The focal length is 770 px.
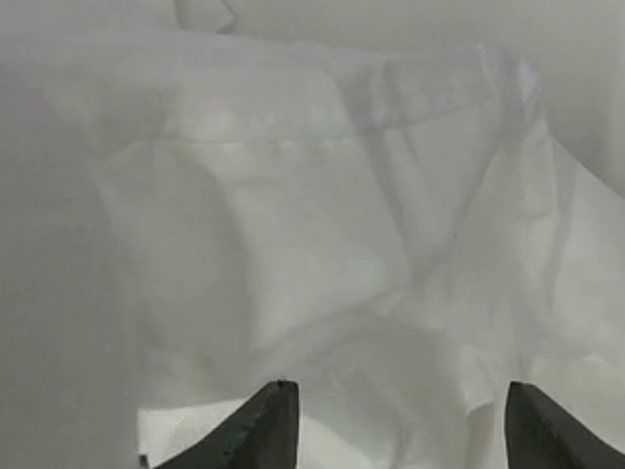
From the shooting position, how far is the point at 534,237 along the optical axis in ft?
0.99

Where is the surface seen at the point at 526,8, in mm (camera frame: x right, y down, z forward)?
(105, -111, 376)

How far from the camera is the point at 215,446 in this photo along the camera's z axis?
0.11m

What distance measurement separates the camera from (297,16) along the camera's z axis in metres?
0.45

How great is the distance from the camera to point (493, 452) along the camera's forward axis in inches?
13.52

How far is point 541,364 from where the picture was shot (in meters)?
0.32

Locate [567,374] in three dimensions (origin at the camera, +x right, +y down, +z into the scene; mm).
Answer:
(112, 61, 322)

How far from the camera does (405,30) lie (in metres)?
0.41

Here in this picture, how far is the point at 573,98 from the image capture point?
0.35 meters

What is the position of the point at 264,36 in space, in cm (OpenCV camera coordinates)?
(-2.7, -11.5, 46.6)

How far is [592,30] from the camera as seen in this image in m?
0.35

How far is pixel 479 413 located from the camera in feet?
1.14
